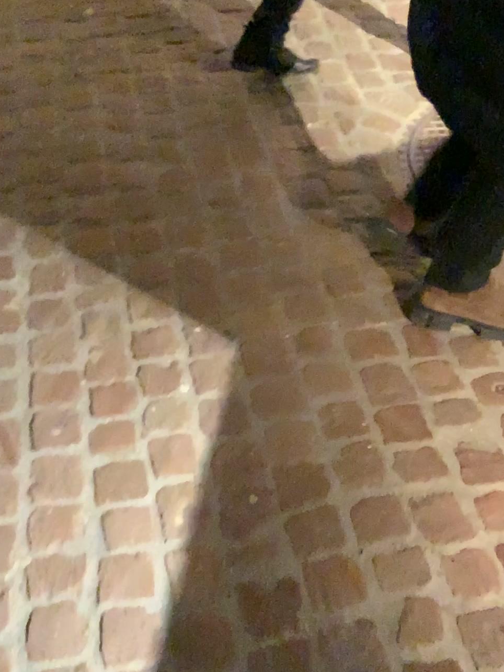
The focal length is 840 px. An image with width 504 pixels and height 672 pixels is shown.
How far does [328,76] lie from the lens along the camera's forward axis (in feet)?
7.85

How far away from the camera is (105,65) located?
2.40 m

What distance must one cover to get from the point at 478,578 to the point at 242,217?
0.98 metres

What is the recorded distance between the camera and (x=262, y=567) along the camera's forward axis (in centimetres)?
141

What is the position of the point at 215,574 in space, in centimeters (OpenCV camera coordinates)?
(-6, 39, 140)

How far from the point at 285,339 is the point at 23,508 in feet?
2.02

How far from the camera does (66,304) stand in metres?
1.78

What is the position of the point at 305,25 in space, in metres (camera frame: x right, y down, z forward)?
(0.17, -0.96, 2.56)

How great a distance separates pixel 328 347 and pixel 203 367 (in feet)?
0.86

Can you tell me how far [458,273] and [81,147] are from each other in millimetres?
1044

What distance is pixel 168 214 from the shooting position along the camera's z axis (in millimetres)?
1986

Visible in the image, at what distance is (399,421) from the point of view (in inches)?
63.5

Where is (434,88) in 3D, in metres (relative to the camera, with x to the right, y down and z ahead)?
(0.28, -0.38, 1.28)

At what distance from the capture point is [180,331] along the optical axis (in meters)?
1.74

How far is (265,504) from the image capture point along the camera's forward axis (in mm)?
1487

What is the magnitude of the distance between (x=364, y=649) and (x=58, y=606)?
48 centimetres

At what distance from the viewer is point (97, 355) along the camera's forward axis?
1.70m
